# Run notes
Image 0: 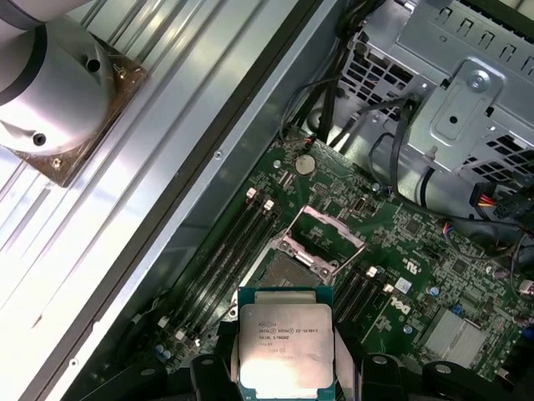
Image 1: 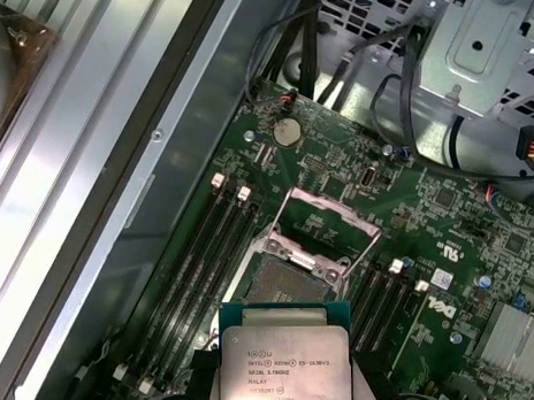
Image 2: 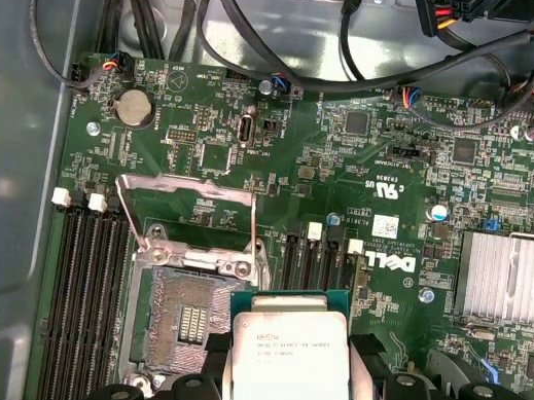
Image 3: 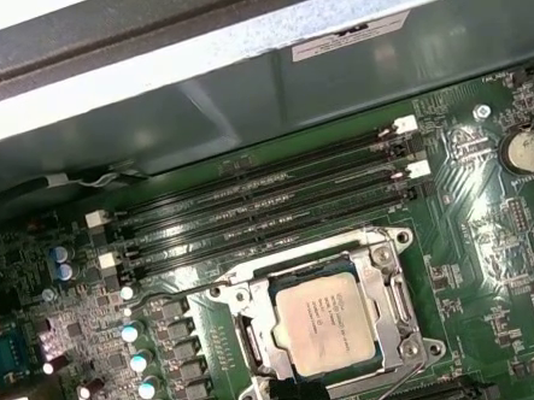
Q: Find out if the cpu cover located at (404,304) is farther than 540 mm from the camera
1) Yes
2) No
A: 2
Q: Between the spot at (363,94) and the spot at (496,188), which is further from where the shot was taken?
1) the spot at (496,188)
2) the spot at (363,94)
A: 1
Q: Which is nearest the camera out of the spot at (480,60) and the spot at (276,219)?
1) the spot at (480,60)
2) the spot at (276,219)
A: 1
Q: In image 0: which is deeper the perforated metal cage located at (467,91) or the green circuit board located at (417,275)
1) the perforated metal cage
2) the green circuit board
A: 2
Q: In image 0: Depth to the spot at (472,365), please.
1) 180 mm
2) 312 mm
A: 2
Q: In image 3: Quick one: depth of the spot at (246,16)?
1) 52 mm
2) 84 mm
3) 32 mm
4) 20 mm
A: 2
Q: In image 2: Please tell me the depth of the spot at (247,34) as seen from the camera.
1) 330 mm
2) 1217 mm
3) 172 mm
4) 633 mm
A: 3
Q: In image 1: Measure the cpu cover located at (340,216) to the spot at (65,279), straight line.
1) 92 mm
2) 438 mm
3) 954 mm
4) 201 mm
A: 4
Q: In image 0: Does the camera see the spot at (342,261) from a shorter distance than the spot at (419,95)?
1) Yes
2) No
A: 2
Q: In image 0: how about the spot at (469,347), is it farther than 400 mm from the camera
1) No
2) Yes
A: 1
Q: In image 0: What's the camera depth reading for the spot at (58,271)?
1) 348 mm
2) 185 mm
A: 1
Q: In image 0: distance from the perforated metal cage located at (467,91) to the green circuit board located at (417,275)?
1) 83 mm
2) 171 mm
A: 2
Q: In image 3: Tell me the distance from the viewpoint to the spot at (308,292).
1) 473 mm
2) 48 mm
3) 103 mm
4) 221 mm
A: 4
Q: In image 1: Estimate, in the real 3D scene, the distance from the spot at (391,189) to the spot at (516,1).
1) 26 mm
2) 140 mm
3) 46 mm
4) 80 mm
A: 2
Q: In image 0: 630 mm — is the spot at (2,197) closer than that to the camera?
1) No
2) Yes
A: 2
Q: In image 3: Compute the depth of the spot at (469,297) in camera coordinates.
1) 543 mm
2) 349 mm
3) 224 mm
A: 3
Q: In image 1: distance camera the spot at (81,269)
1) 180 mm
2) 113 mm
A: 1
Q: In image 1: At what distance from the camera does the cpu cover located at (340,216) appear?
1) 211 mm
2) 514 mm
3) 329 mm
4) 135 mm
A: 3
